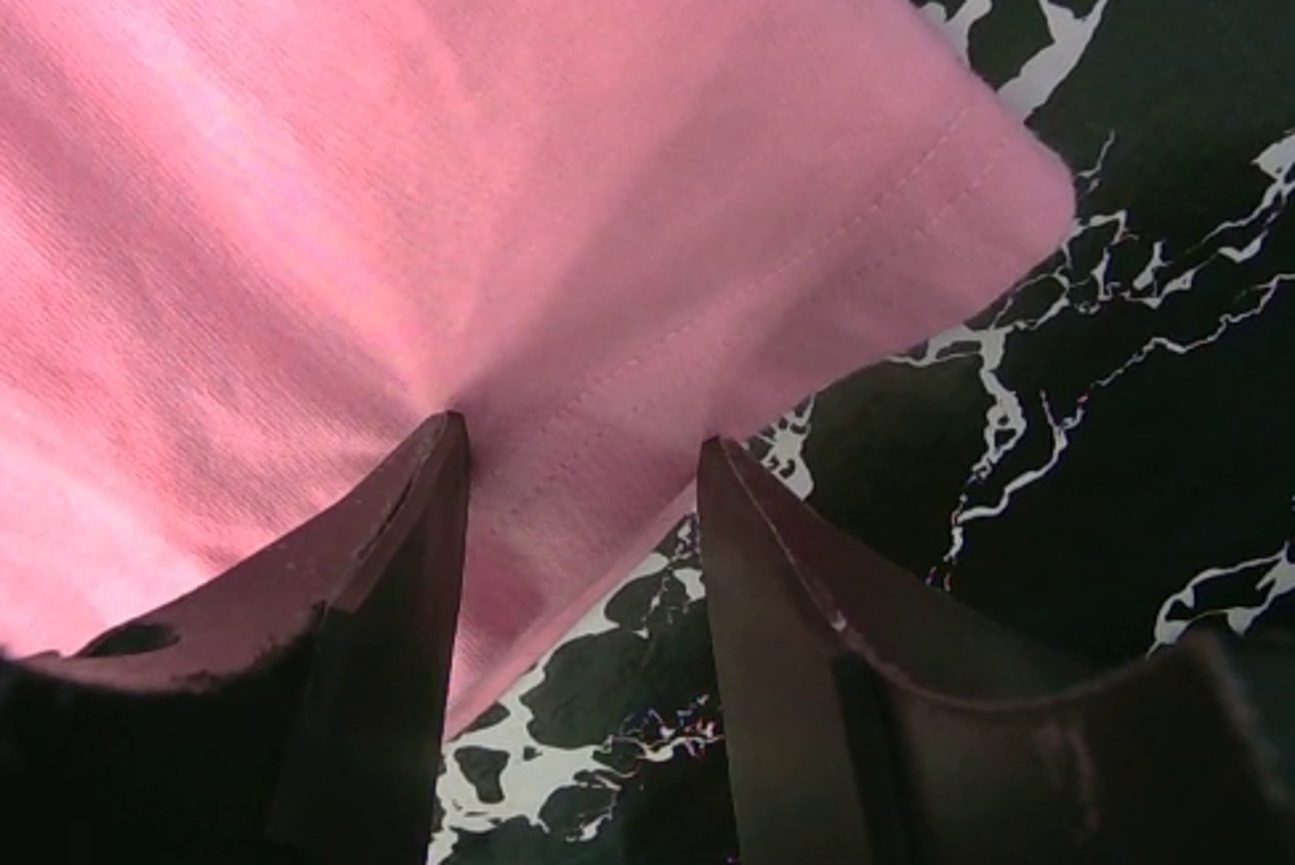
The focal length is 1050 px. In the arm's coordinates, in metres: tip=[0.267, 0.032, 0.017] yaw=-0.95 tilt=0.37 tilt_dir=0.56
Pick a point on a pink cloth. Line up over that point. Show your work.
Pink cloth: at (264, 70)
Where the gripper would land: (577, 458)
Offset right in the picture ≈ -0.034 m
Offset up in the picture ≈ 0.057 m
Picture right, in the arm's axes = (cos(yaw), sin(yaw)) = (cos(-0.95), sin(-0.95)) = (0.582, -0.813)
Picture up, in the arm's axes = (-sin(yaw), cos(yaw)) = (0.813, 0.582)
Move = offset right × picture right + offset up × picture up = -0.034 × (0.582, -0.813) + 0.057 × (0.813, 0.582) = (0.027, 0.061) m
Target = tip + move = (0.267, 0.032) + (0.027, 0.061) = (0.294, 0.093) m
Distance to move = √(0.027² + 0.061²) = 0.067 m
Lined up before the move (within 0.02 m)? 0.067 ≥ 0.02, so no
